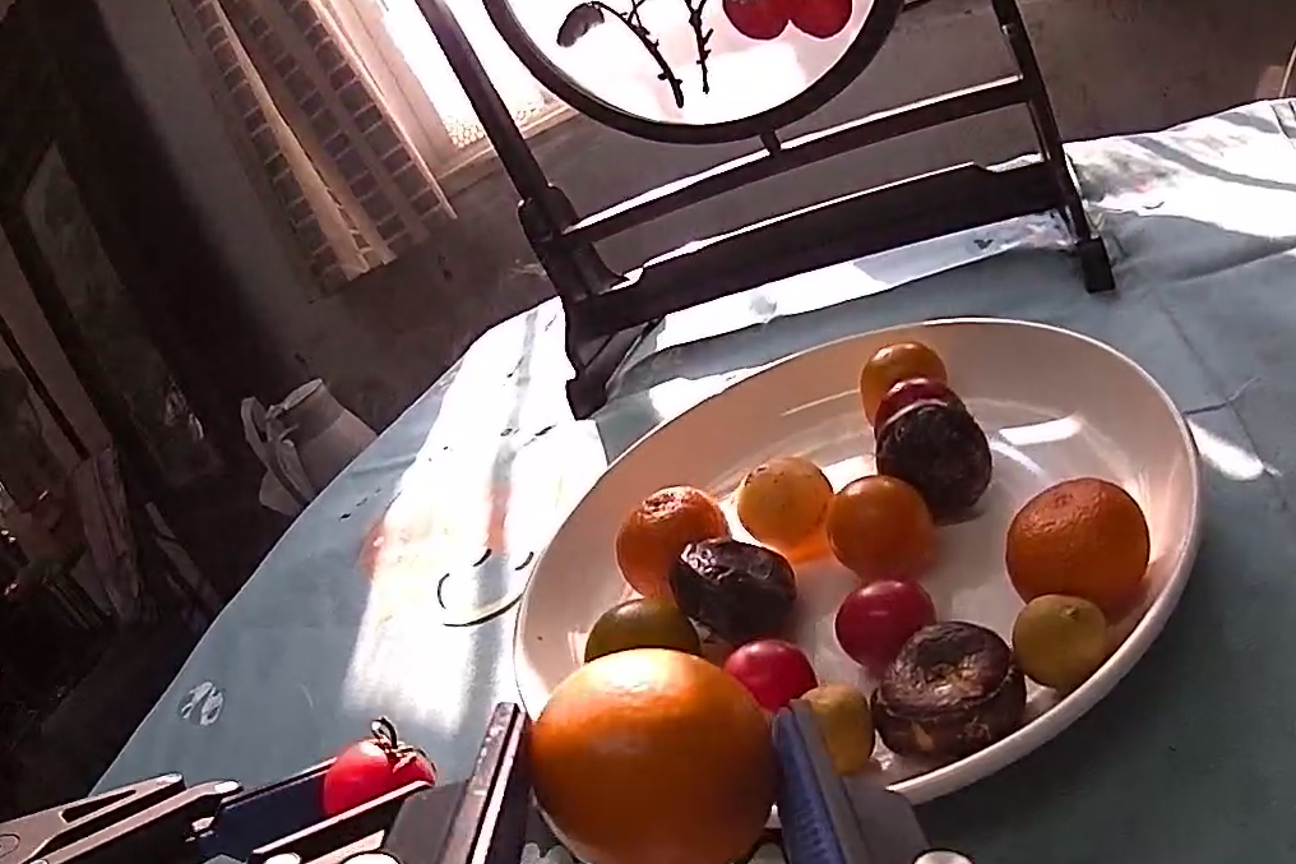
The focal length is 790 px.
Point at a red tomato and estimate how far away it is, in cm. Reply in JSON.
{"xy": [871, 623], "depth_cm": 23.1}
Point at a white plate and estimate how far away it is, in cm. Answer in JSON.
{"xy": [1063, 405], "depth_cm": 29.0}
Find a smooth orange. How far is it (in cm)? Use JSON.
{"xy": [652, 756], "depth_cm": 11.0}
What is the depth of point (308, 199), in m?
1.067
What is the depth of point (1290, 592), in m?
0.179
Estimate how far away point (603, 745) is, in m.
0.112
